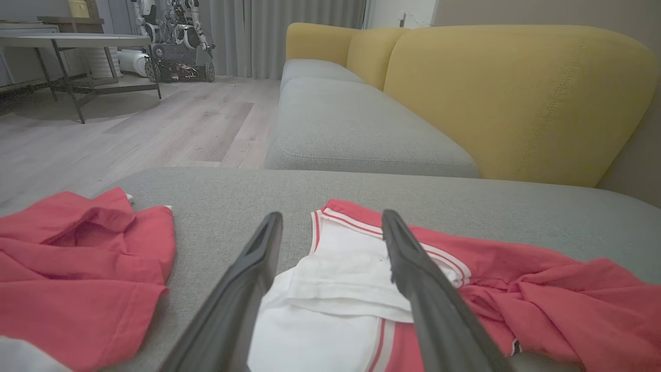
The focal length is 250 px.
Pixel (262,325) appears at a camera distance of 18 centimeters.
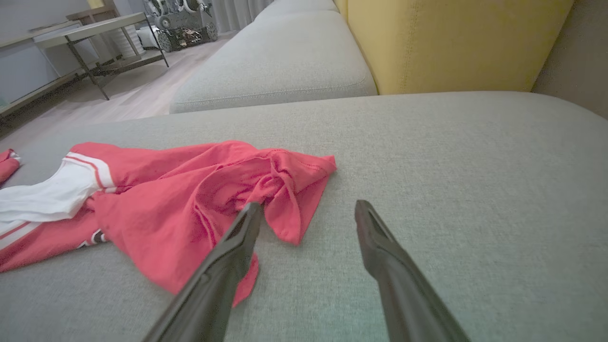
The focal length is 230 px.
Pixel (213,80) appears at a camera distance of 62 centimeters.
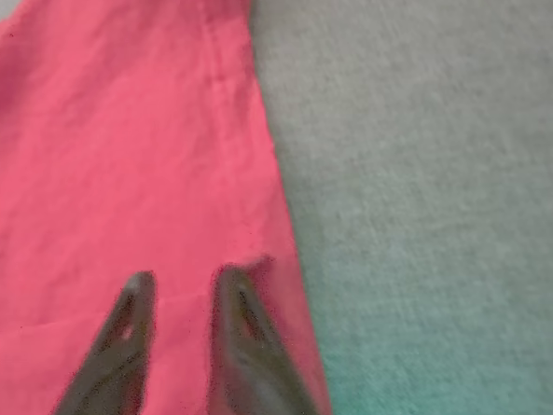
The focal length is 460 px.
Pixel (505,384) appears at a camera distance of 11 centimeters.
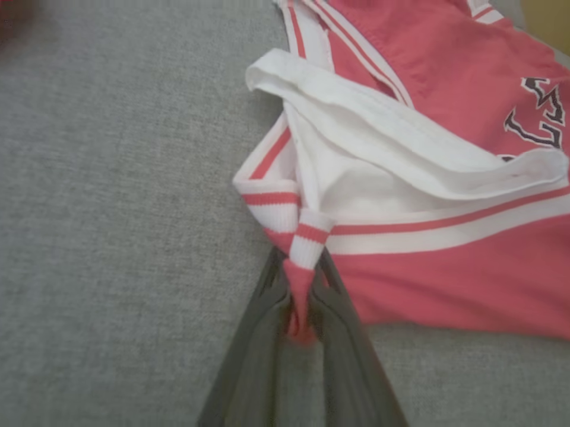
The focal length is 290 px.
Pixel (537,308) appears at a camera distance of 12 centimeters.
